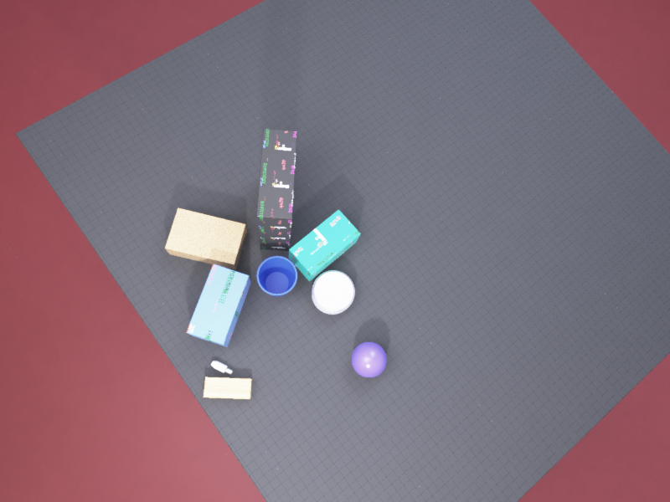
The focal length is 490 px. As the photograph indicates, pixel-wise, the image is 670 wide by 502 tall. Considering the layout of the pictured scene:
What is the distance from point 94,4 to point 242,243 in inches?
67.46

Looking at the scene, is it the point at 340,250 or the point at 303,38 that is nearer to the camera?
the point at 340,250

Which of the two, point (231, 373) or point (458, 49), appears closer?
point (231, 373)

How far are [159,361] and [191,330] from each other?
0.981 m

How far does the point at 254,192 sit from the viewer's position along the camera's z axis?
1.035 m

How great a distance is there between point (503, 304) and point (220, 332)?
22.97 inches

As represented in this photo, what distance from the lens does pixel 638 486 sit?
1830mm

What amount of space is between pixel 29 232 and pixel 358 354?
149.2 cm

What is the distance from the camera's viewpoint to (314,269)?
0.940 m

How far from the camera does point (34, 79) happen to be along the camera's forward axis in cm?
196.1

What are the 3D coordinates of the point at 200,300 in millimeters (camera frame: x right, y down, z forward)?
(-244, 90, 889)

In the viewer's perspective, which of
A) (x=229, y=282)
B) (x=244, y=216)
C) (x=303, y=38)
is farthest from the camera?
(x=303, y=38)

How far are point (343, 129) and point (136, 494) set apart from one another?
4.554ft

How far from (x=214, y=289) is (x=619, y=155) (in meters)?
0.978

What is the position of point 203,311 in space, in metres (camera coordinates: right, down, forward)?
(-0.236, 0.109, 0.885)

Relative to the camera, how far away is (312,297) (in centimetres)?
97.0

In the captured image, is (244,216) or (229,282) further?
(244,216)

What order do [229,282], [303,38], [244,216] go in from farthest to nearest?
[303,38], [244,216], [229,282]

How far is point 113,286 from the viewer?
1794mm

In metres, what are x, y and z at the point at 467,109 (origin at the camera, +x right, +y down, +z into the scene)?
(0.310, -0.332, 1.147)

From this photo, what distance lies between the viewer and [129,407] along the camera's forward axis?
66.85 inches

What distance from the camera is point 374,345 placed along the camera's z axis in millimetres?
931

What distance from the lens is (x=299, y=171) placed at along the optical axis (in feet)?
3.476
